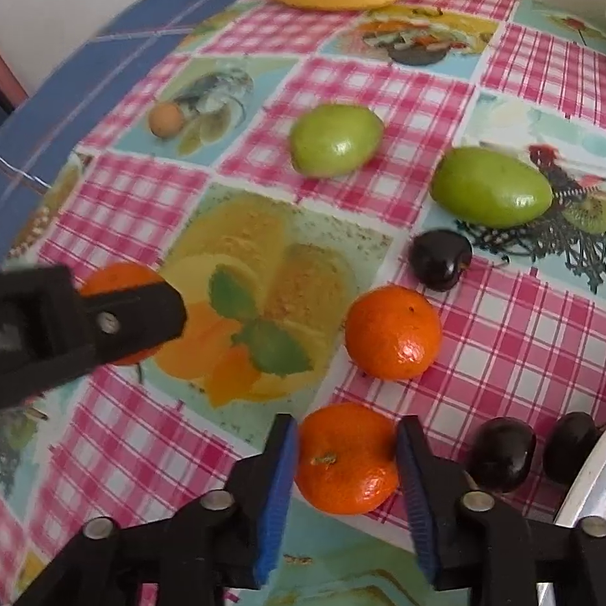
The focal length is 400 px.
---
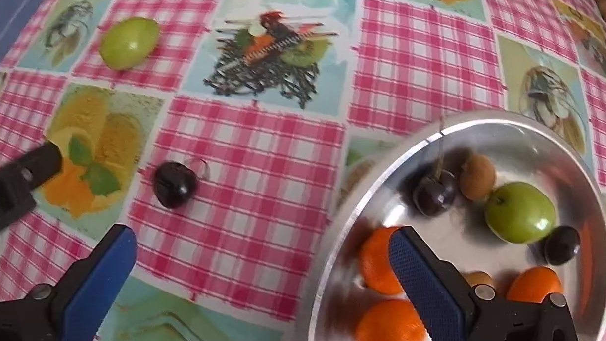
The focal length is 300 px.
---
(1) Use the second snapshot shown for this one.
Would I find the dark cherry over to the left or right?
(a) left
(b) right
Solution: a
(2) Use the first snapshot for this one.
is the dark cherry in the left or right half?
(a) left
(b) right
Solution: b
